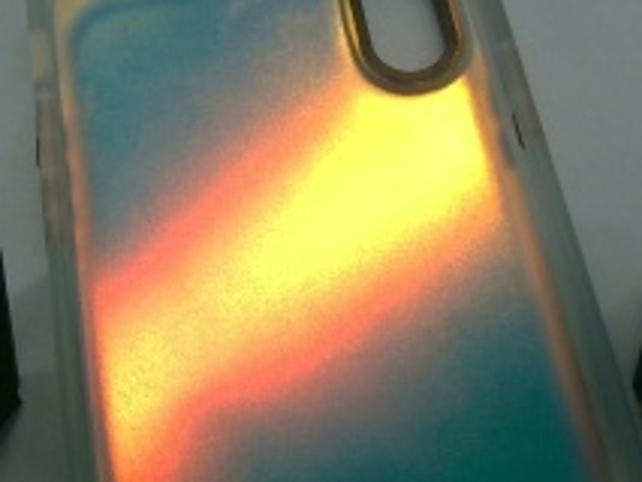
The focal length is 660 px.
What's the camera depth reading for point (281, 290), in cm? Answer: 10.1
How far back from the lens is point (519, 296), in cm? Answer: 10.3
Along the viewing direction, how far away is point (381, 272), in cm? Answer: 10.3
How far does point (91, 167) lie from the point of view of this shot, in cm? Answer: 10.5
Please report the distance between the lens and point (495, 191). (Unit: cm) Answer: 10.8
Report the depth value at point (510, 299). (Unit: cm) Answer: 10.3
